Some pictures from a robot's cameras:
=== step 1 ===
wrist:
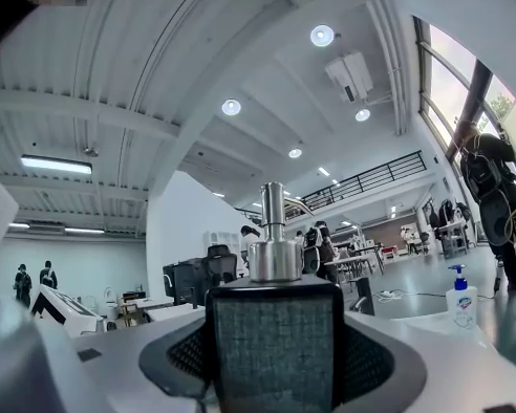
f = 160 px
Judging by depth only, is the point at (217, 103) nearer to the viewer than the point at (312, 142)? yes
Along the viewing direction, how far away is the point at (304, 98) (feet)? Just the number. 16.2
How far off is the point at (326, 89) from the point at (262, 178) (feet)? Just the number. 16.9
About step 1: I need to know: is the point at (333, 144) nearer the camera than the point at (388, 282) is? no
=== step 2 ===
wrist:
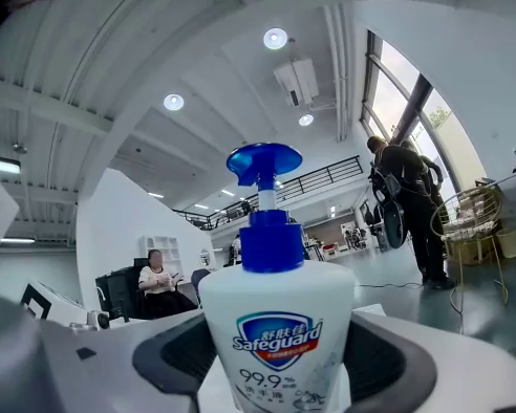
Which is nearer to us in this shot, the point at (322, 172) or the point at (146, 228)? point at (146, 228)
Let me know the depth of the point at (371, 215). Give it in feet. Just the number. 14.1
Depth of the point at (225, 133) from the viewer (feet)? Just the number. 21.3
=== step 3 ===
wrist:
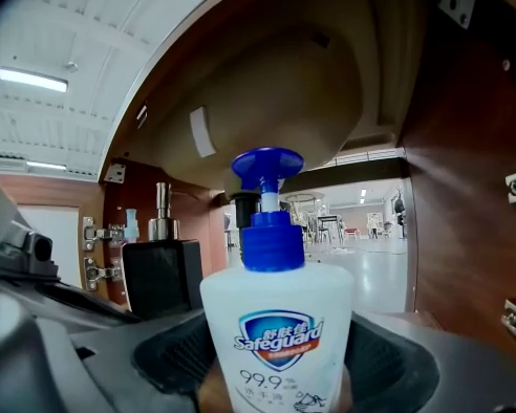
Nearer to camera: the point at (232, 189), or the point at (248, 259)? point at (248, 259)
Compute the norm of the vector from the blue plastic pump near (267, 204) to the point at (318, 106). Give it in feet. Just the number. 0.5
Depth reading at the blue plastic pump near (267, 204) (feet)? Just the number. 0.2
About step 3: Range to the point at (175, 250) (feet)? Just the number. 0.4
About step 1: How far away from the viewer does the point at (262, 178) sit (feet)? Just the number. 28.2
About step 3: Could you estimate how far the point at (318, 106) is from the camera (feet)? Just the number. 0.5
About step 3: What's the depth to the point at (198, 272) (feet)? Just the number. 0.5
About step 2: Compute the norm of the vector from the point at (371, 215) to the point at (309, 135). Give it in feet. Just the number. 13.5
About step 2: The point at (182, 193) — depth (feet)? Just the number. 27.5
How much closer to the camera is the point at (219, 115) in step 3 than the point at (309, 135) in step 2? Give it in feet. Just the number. 20.2
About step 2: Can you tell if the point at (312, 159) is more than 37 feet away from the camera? no
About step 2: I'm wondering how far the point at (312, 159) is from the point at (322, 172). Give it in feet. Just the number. 2.5
